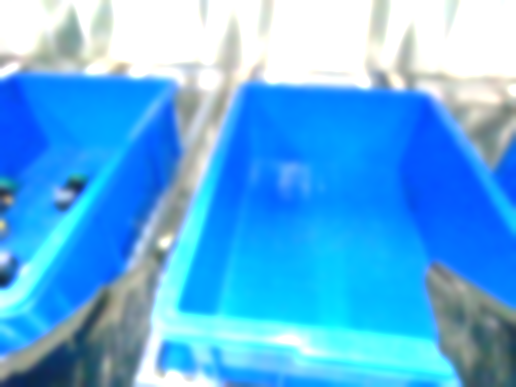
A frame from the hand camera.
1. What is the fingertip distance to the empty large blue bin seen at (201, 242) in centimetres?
25.5 cm.
